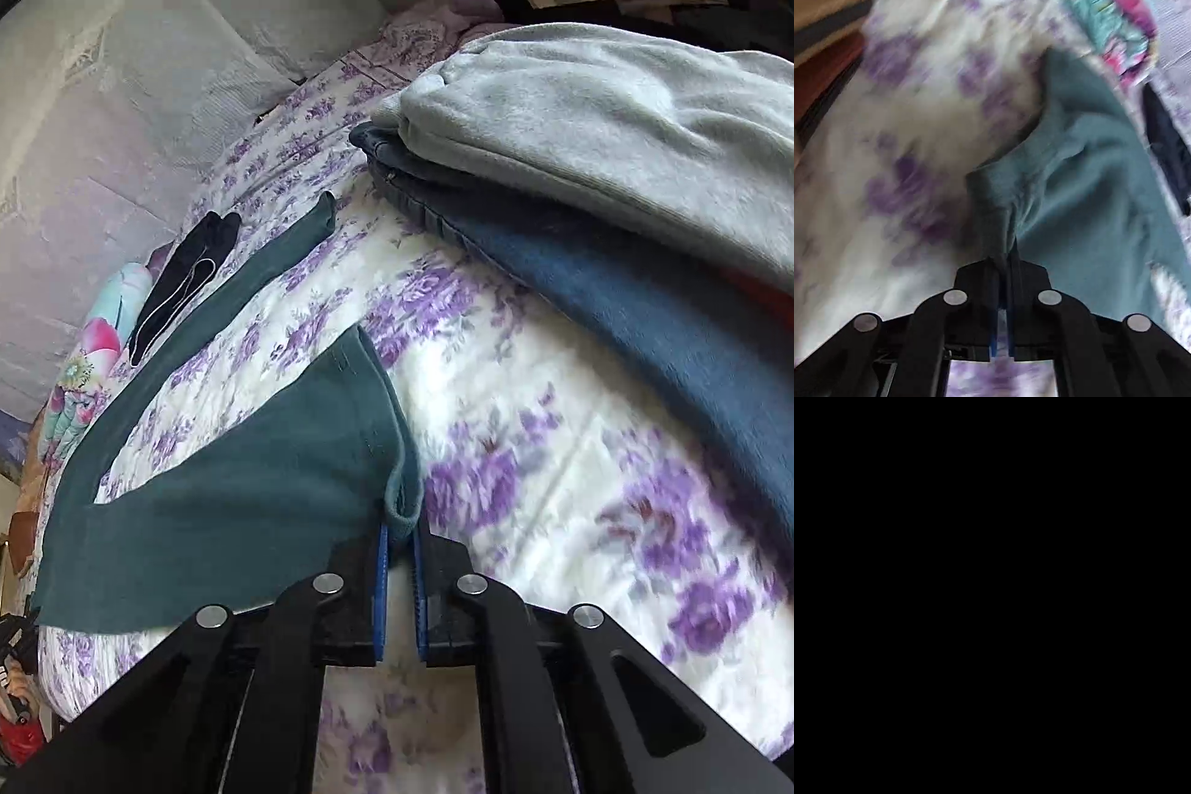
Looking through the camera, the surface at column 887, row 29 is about 12 cm away.
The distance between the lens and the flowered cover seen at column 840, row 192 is 9 cm.
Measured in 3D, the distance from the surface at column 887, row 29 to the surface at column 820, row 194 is 10 cm.
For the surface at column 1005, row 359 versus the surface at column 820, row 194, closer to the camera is the surface at column 820, row 194.
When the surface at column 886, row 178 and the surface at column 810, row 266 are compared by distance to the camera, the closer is the surface at column 810, row 266.
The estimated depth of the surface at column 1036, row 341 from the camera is 7 cm.
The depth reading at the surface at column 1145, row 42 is 35 cm.
